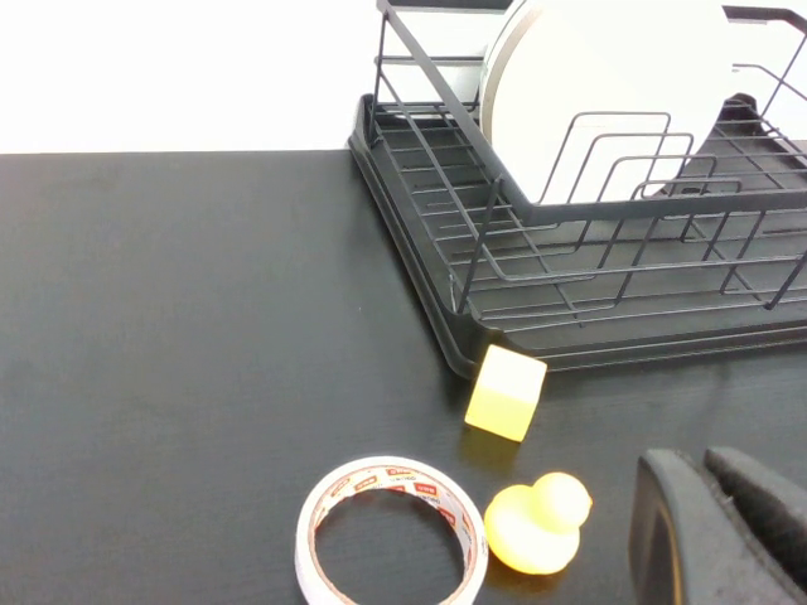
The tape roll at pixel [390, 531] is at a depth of 40.1 cm.
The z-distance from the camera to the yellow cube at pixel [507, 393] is 44.0 cm.
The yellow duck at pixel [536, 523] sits 38.6 cm from the camera.
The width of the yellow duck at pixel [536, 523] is 5.3 cm.
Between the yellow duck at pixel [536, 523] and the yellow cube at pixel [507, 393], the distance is 8.1 cm.
